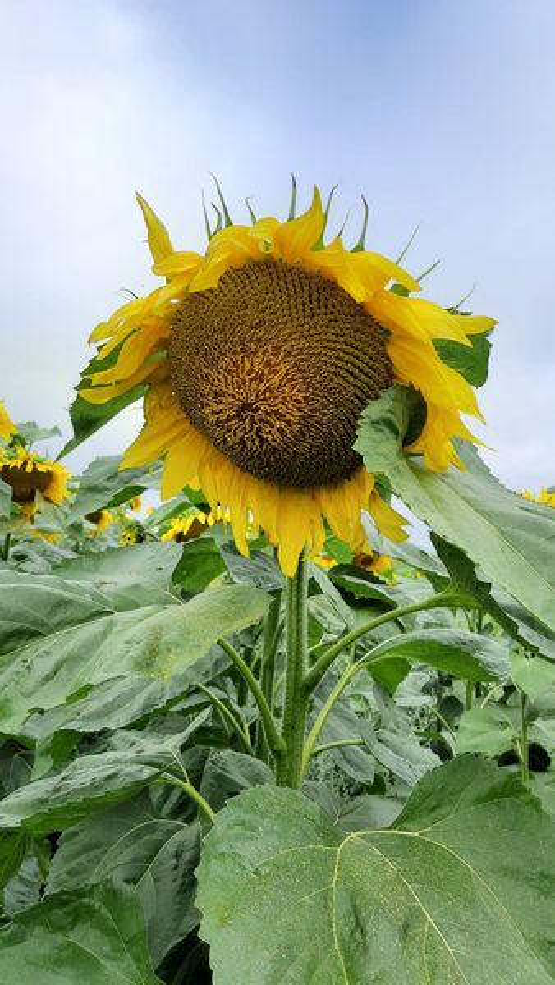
<question>Quick check: the sunflower center disc seen at (278, 371) wider than 0.07m? True or false?</question>
<answer>True.</answer>
